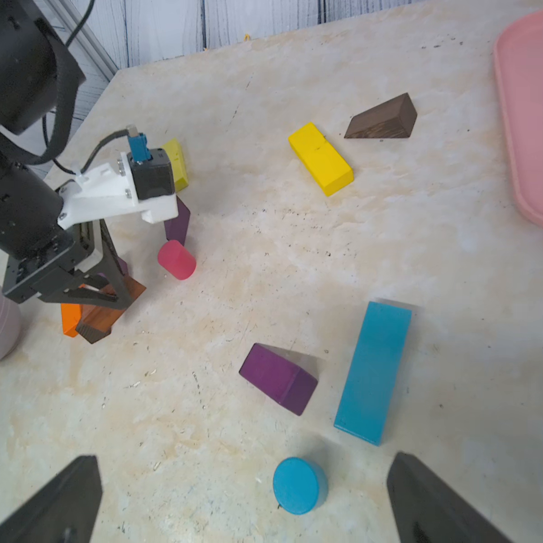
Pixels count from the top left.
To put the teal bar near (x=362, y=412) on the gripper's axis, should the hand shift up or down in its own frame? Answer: down
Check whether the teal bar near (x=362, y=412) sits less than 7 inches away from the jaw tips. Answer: yep
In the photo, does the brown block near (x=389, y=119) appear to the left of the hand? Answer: nope
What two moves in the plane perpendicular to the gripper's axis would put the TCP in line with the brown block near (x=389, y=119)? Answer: right: 5.2 inches, up: 3.6 inches
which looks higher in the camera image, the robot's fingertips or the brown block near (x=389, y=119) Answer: the brown block near (x=389, y=119)
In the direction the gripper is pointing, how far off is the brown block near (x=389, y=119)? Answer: around 10.2 inches
